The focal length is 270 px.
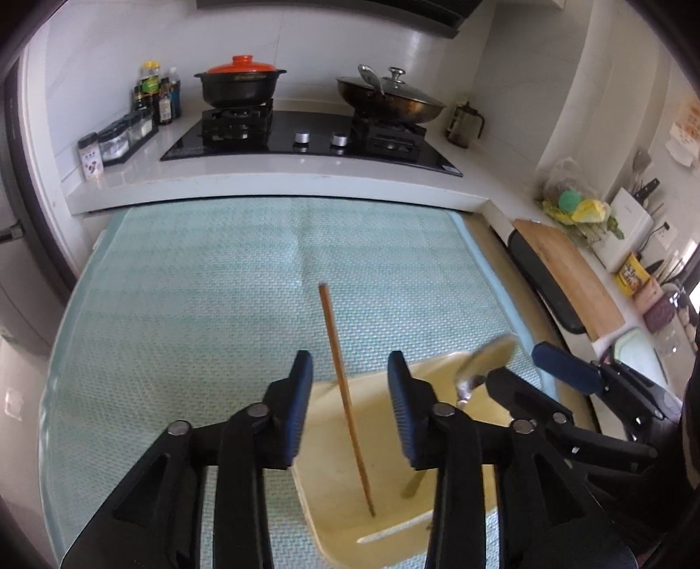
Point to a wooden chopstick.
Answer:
(345, 398)

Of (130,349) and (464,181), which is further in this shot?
(464,181)

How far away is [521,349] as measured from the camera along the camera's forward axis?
0.372 meters

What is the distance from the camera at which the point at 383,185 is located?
52.5 centimetres

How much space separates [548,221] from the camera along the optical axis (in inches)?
24.17

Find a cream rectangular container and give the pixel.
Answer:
(450,377)

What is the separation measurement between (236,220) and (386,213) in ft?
0.933

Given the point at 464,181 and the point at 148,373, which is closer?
the point at 148,373

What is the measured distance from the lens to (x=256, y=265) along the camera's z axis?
0.382 m

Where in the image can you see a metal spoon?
[483,358]

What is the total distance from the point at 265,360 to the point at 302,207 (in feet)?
1.001

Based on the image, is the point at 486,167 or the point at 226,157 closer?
the point at 226,157

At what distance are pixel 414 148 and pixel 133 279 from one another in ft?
2.444

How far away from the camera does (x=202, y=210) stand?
439 mm

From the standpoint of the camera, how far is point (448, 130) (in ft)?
3.051

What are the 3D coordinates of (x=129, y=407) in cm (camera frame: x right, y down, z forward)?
(-24.8, 13.4, 21.1)

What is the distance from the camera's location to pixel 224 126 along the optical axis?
554mm

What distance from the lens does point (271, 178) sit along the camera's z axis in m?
0.467

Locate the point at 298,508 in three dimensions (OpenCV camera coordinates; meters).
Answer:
(-0.048, 0.211, 0.195)

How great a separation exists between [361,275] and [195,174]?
0.371 metres
